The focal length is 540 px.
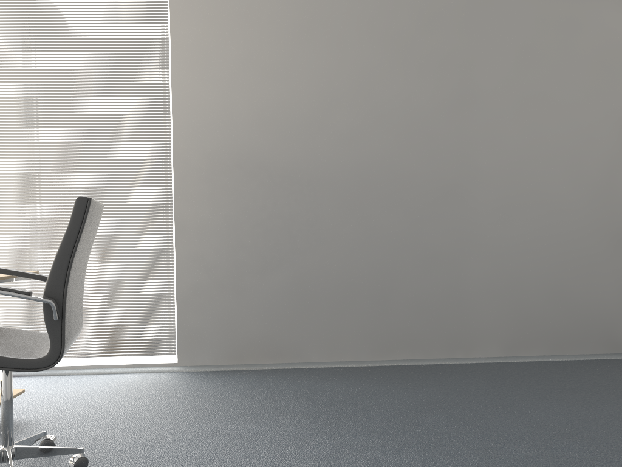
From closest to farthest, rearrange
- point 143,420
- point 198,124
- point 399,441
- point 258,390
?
point 399,441, point 143,420, point 258,390, point 198,124

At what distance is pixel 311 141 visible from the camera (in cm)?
355

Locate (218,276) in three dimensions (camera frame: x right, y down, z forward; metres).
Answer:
(-0.61, 0.29, 3.54)

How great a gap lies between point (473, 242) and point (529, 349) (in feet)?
2.69

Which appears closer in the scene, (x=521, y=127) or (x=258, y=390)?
(x=258, y=390)

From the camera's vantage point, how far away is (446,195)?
11.8ft

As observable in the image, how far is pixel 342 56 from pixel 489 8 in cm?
103

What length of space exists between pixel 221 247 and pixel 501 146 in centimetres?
198

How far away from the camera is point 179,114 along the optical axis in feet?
11.5

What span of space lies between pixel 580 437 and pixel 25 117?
12.0 ft

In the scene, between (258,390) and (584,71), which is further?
(584,71)

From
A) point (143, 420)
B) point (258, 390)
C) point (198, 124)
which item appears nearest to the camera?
point (143, 420)

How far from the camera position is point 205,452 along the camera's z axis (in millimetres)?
2235

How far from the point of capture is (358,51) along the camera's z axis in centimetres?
356

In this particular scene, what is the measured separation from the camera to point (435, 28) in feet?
11.7

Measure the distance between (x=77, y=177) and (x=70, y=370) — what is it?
126 centimetres

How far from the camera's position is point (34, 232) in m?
3.56

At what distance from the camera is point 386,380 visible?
10.6ft

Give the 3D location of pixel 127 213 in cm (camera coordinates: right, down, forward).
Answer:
(-122, -13, 358)

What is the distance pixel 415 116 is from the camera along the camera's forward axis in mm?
3580

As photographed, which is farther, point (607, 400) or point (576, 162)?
point (576, 162)

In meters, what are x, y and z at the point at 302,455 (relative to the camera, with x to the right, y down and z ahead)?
(-0.03, 0.90, 2.18)

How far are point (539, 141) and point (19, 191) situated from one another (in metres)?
3.47
